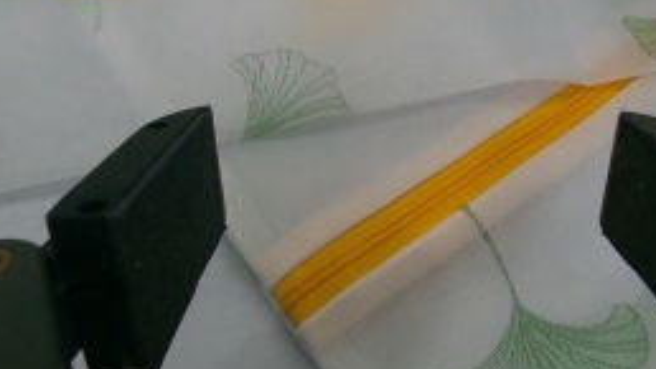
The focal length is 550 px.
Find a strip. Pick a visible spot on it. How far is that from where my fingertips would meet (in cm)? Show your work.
Where the fingertips would meet: at (400, 134), depth ≈ 10.8 cm
Strip: at (436, 202), depth ≈ 14.8 cm
Forward = object depth - fingertip depth = 14.8 - 10.8 = 4.0 cm
Right of the fingertips ≈ 1.1 cm
Down from the fingertips ≈ 1.6 cm
Straight-line distance = √(forward² + right² + down²) = √(4.0² + 1.1² + 1.6²) = 4.4 cm
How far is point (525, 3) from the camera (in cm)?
18.6
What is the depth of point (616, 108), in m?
0.164
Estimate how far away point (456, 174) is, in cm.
15.2
